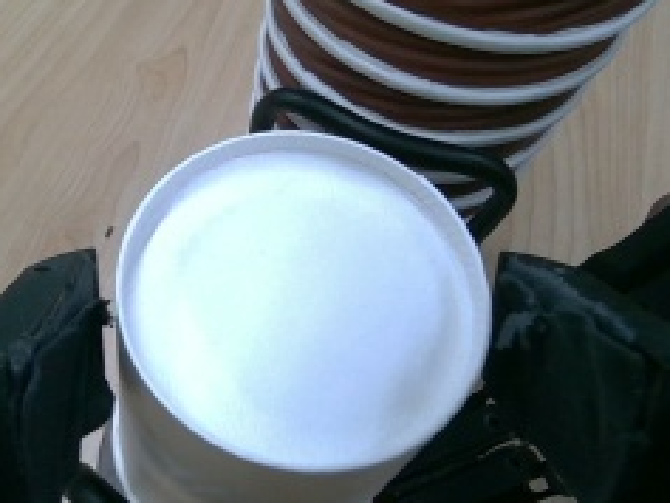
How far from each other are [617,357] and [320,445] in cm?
3.7

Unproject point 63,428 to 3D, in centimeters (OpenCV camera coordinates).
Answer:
(-3.6, 2.4, 7.6)

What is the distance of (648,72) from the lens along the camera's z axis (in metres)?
0.37

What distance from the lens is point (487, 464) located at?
0.16 metres

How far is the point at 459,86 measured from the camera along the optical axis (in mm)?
142

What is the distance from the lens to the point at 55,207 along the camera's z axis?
26.4cm

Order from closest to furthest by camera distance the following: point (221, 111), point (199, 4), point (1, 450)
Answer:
point (1, 450) → point (221, 111) → point (199, 4)

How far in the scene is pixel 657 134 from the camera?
0.35 m

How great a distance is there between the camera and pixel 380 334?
0.297ft

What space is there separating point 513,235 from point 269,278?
0.23 metres

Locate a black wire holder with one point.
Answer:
(394,139)

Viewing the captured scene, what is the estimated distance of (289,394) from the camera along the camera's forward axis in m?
0.08

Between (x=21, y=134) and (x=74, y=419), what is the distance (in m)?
0.24

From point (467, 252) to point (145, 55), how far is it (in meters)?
0.27

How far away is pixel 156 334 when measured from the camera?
3.28 inches

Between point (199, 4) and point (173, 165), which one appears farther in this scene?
point (199, 4)

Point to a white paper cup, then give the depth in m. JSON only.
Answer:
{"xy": [301, 295], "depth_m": 0.091}

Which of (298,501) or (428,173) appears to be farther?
(428,173)

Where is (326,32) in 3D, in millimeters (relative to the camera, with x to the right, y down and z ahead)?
(-3, -51, 146)
